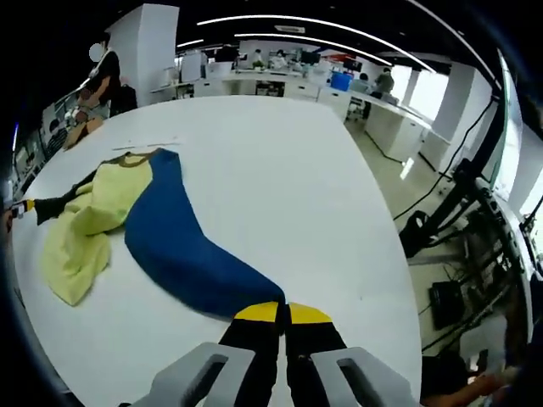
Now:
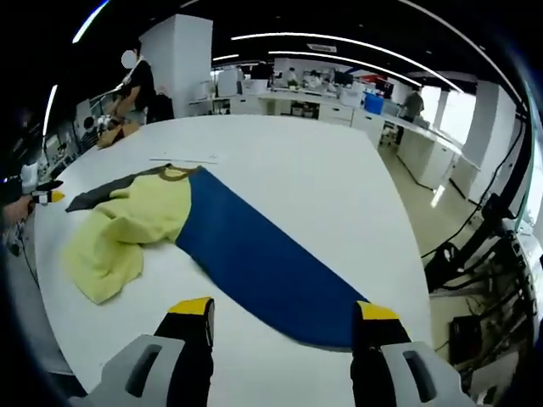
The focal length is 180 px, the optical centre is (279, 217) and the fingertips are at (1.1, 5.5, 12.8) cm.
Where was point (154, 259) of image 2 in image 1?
[119, 245]
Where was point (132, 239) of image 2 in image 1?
[98, 229]
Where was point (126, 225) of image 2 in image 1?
[91, 215]
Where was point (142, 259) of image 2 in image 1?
[109, 247]
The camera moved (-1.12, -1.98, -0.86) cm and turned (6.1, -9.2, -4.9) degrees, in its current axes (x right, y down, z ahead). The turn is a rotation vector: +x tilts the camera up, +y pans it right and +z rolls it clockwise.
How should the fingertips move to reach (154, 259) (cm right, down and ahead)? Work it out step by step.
Match in image 1: (119, 245)
Lens distortion: too large to triangulate
Estimated depth ≈ 20.6 cm
Right of the camera ≈ -17.8 cm
Down from the camera ≈ 5.9 cm
Offset = (right, down, depth) − fingertips = (-17.8, 5.9, 20.6) − (1.1, 5.5, 12.8) = (-18.9, 0.4, 7.8) cm
Between the fingers? no
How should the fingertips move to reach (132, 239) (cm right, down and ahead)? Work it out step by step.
Match in image 1: (98, 229)
Lens distortion: too large to triangulate
Estimated depth ≈ 20.7 cm
Right of the camera ≈ -22.6 cm
Down from the camera ≈ 3.3 cm
Offset = (right, down, depth) − fingertips = (-22.6, 3.3, 20.7) − (1.1, 5.5, 12.8) = (-23.7, -2.2, 7.9) cm
Between the fingers? no
